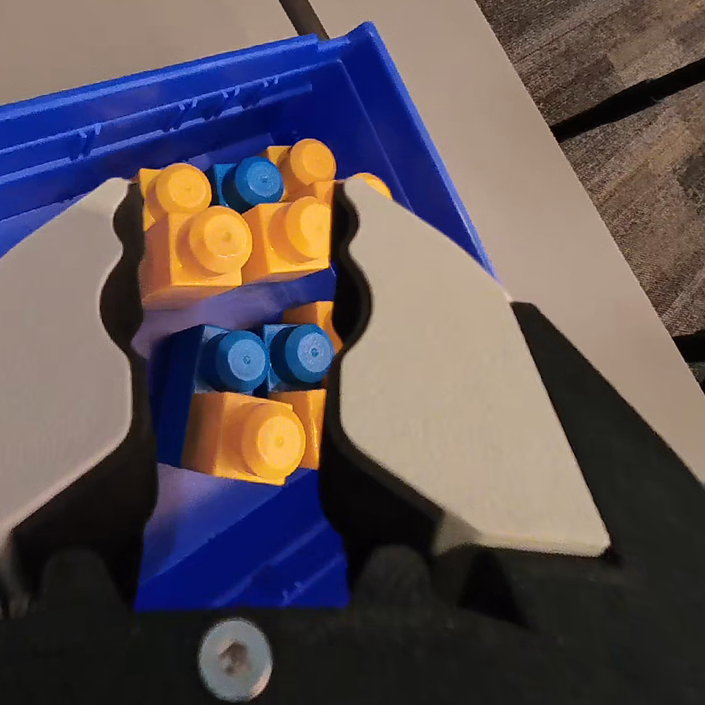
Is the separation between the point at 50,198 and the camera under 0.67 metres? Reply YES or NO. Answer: YES
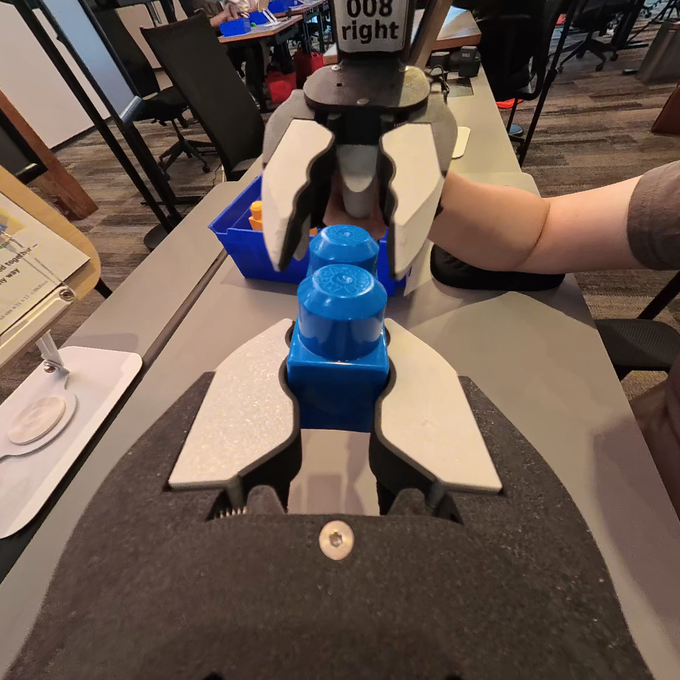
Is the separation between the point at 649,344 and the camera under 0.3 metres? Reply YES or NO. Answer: NO
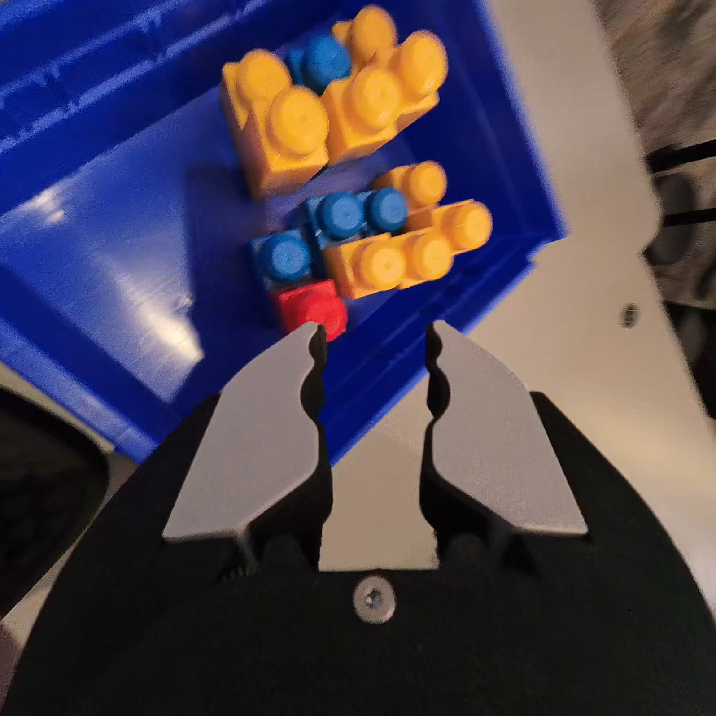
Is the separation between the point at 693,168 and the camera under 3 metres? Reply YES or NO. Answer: YES
